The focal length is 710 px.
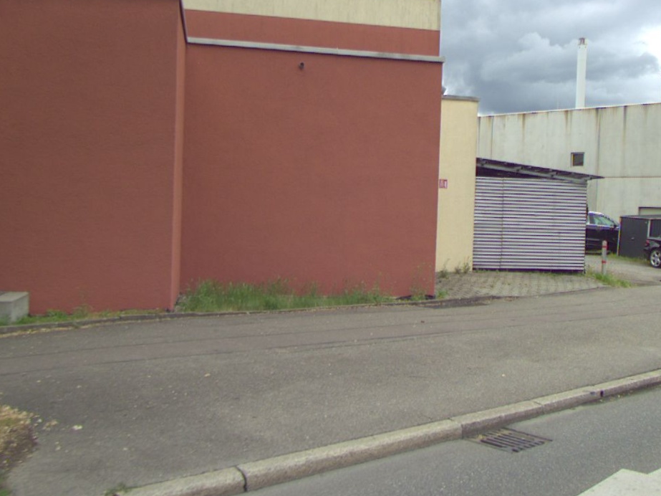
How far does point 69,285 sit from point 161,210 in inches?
56.0

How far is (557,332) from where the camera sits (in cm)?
923

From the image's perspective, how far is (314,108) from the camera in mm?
11733

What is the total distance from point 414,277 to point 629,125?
95.6 feet

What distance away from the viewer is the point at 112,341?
7274mm

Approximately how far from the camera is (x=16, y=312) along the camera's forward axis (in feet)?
26.7

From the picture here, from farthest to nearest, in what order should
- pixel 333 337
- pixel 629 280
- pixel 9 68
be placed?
1. pixel 629 280
2. pixel 9 68
3. pixel 333 337

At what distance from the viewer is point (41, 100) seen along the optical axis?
8.70 meters

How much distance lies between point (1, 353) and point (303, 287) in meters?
5.76

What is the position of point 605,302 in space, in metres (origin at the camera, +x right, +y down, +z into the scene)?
(4.90, 0.93, 12.56)

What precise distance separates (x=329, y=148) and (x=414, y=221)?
189cm

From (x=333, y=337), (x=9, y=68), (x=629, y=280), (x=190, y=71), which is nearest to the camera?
(x=333, y=337)

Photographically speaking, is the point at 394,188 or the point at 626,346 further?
the point at 394,188

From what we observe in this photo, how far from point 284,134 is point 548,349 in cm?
561

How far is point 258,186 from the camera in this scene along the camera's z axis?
1170cm

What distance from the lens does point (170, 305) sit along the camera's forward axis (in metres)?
9.07

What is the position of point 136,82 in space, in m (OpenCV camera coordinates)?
(-2.41, -1.97, 8.85)

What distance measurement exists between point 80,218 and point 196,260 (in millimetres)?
2940

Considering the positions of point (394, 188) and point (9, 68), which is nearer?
point (9, 68)

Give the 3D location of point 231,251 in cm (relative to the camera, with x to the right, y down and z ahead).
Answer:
(-161, 6, 1168)

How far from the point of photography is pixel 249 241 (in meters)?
11.7

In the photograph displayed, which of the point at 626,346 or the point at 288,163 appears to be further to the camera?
the point at 288,163

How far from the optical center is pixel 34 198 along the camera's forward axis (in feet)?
28.8
